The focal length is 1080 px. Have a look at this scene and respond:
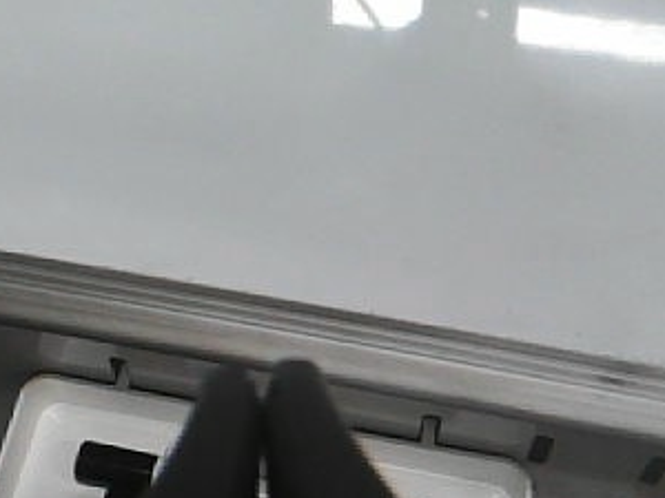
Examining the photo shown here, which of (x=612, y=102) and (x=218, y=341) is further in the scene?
(x=218, y=341)

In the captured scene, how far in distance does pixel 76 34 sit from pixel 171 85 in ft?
0.093

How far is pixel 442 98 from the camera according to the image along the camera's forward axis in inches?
10.57

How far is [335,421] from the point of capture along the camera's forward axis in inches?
3.88

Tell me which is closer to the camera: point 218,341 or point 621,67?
point 621,67

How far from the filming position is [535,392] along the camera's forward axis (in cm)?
28.4

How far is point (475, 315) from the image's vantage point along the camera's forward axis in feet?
0.932

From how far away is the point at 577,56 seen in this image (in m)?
0.262

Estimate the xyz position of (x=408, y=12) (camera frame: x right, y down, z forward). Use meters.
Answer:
(0.019, -0.058, 0.263)

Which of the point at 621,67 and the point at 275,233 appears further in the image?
the point at 275,233

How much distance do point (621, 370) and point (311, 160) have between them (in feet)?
0.307

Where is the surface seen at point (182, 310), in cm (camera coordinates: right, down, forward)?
(-4.0, 1.7, 29.1)

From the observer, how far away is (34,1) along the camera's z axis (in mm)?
273

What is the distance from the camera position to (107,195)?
0.941ft

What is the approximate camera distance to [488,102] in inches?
10.53

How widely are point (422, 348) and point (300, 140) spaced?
0.063 meters

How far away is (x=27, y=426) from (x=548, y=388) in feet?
0.752

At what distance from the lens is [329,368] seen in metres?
0.288

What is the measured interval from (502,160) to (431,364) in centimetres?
5.6

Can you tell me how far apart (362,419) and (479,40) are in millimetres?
198

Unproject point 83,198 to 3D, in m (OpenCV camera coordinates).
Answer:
(-0.067, -0.014, 0.288)
